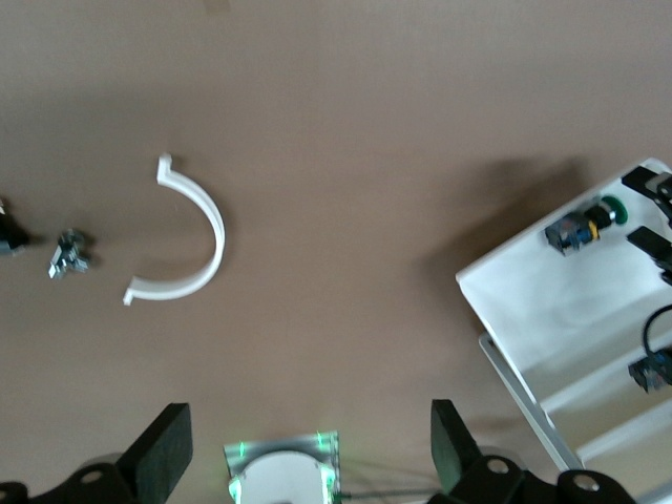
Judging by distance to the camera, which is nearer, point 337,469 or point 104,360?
point 104,360

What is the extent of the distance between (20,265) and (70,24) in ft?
0.91

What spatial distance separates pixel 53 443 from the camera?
24.15 inches

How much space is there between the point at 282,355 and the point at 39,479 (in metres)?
0.45

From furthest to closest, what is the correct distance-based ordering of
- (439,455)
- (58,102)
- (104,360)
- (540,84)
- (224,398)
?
(224,398) > (104,360) > (540,84) > (58,102) > (439,455)

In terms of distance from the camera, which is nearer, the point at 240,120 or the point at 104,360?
the point at 240,120

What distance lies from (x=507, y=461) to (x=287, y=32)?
418 mm

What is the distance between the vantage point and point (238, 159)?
45.5 cm

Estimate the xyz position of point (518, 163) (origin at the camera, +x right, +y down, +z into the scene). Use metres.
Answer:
(0.225, -0.117, 0.509)

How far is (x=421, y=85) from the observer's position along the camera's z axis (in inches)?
17.57

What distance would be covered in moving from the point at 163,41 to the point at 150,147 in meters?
0.11

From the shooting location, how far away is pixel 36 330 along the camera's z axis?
51.8 cm

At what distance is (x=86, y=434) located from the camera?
615mm

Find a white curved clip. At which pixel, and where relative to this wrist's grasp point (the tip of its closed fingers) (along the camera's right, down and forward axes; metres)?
(218, 234), offset (-0.131, -0.088, 0.315)

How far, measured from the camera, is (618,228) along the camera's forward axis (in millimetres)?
493

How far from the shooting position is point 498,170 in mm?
509

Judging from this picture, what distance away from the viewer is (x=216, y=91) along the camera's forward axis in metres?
0.42

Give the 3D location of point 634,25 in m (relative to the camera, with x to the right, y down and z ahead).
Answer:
(0.328, -0.256, 0.449)
